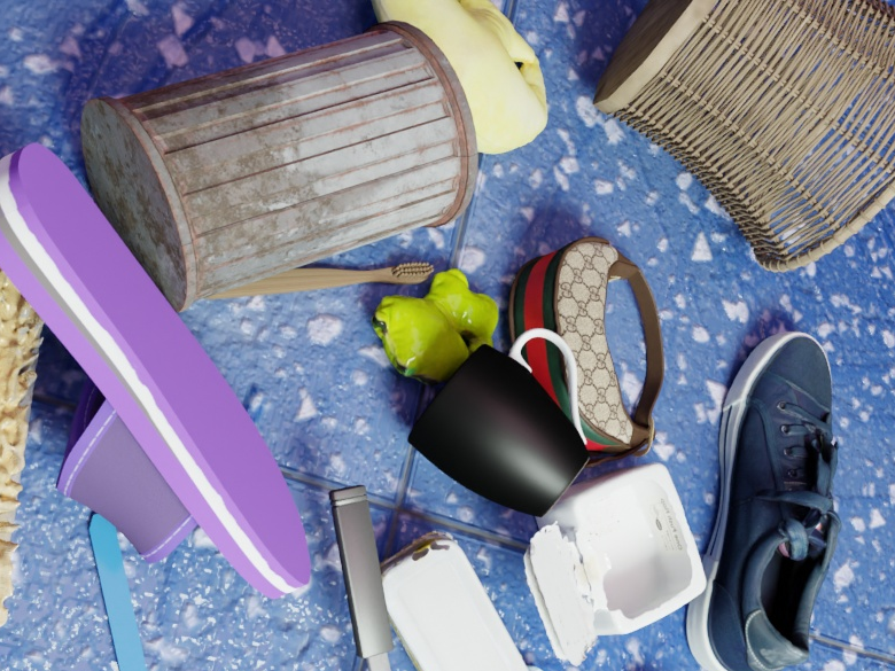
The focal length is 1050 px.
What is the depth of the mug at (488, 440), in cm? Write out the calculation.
Endpoints: (442, 385), (567, 488)
True size ≈ 10.6 cm
Size in the image = √((567 − 442)² + (488 − 385)²) = 162 px
Distance = focal length × true size ÷ size in the image = 1050 × 10.6 ÷ 162 = 68.7 cm
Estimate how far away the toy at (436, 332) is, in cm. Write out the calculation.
Endpoints: (385, 354), (495, 302)
True size ≈ 8.3 cm
Size in the image = √((495 − 385)² + (354 − 302)²) = 122 px
Distance = focal length × true size ÷ size in the image = 1050 × 8.3 ÷ 122 = 71.4 cm
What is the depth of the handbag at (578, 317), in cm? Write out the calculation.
Endpoints: (546, 253), (645, 453)
True size ≈ 16.5 cm
Size in the image = √((645 − 546)² + (453 − 253)²) = 223 px
Distance = focal length × true size ÷ size in the image = 1050 × 16.5 ÷ 223 = 77.7 cm
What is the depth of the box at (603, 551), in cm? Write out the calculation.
Endpoints: (530, 592), (690, 530)
True size ≈ 11.8 cm
Size in the image = √((690 − 530)² + (592 − 530)²) = 172 px
Distance = focal length × true size ÷ size in the image = 1050 × 11.8 ÷ 172 = 72.0 cm
